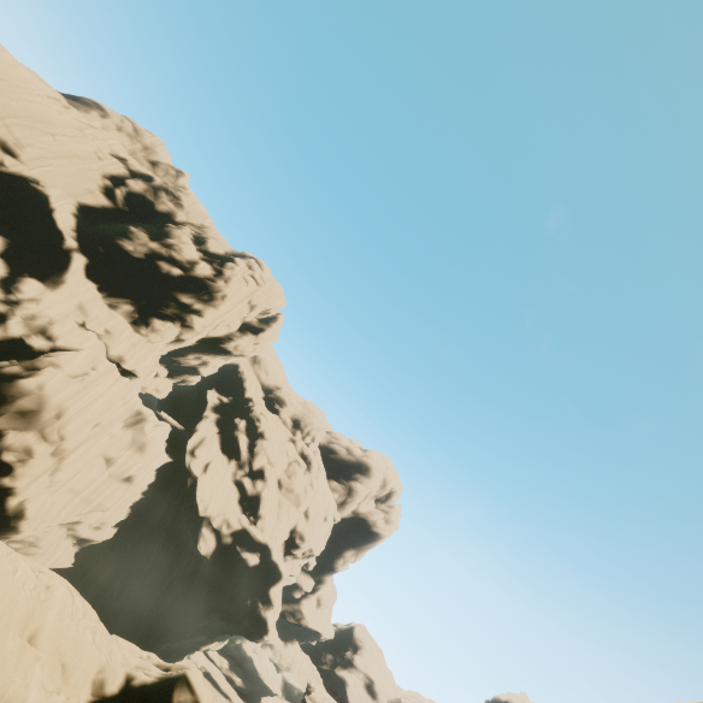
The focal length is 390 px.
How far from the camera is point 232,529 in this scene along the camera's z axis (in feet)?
135

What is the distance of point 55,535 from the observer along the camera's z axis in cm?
3107

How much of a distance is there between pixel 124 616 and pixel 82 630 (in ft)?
113

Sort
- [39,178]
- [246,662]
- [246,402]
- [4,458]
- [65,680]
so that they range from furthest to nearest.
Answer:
[246,662], [246,402], [39,178], [4,458], [65,680]

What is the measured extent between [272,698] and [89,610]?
83.0 m

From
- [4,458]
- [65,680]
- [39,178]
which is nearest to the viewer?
[65,680]

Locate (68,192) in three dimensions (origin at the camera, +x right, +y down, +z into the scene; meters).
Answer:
(-27.07, -15.18, 36.02)

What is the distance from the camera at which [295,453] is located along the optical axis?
58.0 metres

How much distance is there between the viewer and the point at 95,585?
3404cm

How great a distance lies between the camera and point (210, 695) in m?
9.10

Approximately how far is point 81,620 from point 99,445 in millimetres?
26580

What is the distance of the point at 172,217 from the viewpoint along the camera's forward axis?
42986mm

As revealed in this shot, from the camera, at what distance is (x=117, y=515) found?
34925mm

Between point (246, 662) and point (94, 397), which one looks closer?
point (94, 397)

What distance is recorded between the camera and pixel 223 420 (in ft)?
177

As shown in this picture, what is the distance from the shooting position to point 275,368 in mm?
72012

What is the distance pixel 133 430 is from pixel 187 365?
15.4 meters

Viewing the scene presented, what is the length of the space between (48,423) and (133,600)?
66.3 feet

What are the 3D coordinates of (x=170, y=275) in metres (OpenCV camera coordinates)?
(-17.43, -7.30, 36.49)

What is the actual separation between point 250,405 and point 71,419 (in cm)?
3095

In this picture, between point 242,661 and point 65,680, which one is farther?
point 242,661

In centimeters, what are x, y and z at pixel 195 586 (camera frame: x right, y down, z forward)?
(-1573, 2368, 3830)
